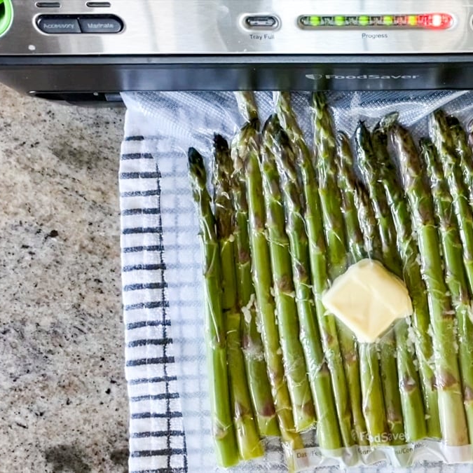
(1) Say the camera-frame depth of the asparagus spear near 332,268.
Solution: 59.8 centimeters.
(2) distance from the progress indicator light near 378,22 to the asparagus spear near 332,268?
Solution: 15.8 centimeters.
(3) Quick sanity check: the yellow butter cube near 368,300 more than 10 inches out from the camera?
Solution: Yes.
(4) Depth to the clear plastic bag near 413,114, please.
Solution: 60.6 centimeters.
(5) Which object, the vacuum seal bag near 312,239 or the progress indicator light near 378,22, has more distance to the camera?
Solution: The vacuum seal bag.
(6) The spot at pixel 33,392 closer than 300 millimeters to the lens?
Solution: No.
